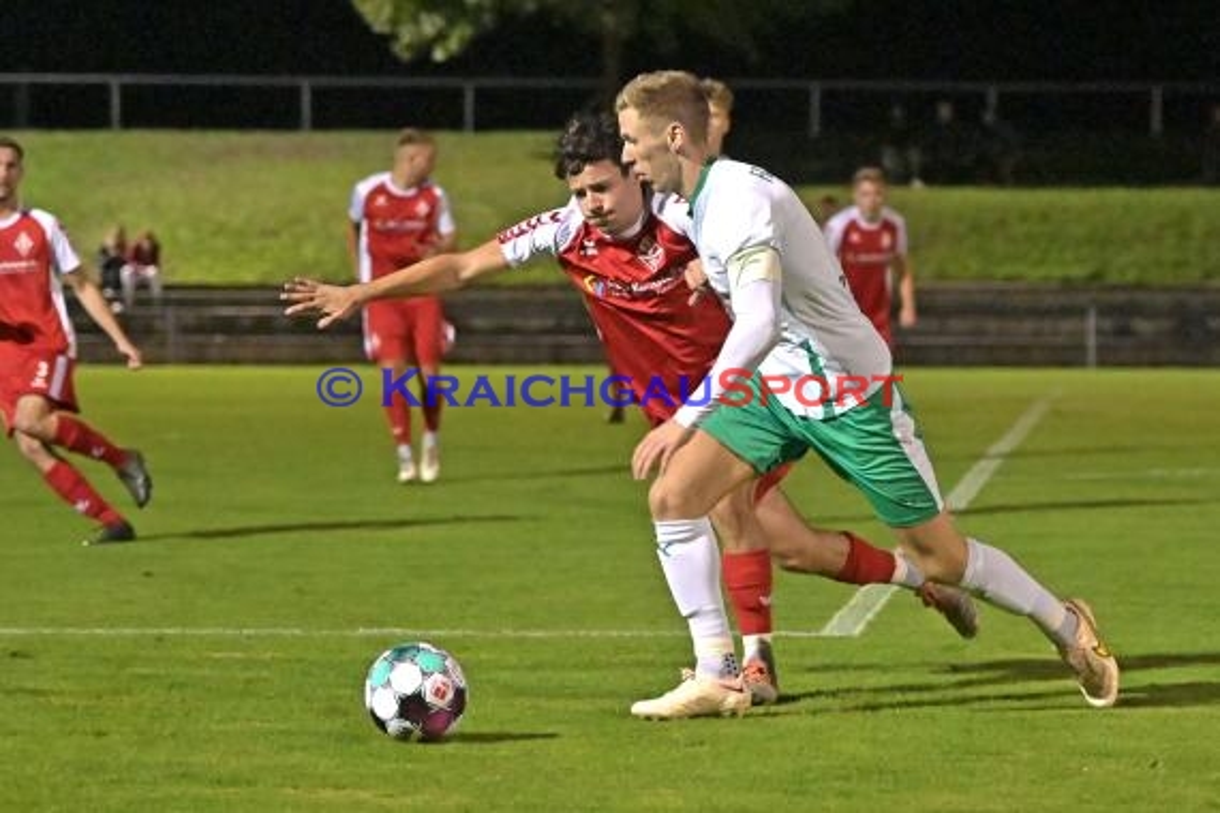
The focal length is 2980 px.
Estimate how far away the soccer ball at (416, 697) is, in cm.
839.8
